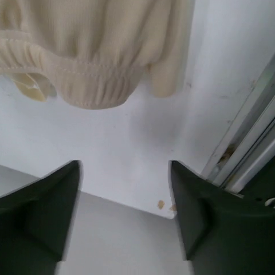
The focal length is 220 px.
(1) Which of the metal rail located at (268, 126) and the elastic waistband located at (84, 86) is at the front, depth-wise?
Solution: The elastic waistband is nearer the lens.
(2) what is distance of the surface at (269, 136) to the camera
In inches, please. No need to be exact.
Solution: Somewhere near 7 in.
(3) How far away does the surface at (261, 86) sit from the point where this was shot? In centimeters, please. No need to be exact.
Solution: I'd estimate 14 cm.
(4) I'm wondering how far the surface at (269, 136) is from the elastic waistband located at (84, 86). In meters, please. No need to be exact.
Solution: About 0.14 m, straight-line.
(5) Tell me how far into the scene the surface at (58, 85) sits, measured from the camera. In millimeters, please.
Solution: Maybe 123 mm.
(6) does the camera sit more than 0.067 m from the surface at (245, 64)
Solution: yes
